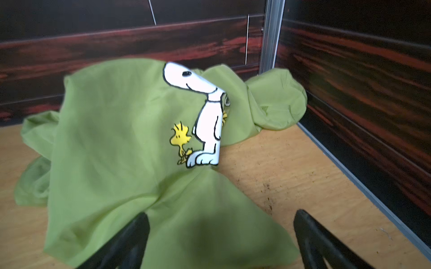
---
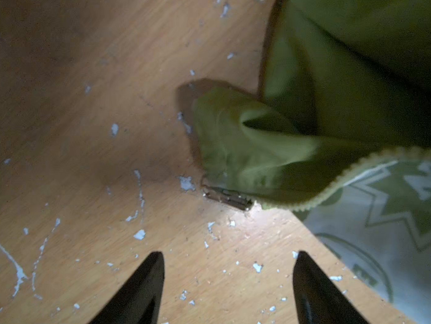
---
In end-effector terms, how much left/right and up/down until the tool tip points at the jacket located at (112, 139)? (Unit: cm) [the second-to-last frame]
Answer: Translate 11.7 cm to the left and 0.7 cm up.
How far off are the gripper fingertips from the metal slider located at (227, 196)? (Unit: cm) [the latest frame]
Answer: Close to 4.1 cm.
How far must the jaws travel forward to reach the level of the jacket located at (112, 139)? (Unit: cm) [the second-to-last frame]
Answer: The jacket located at (112, 139) is 8.5 cm ahead.
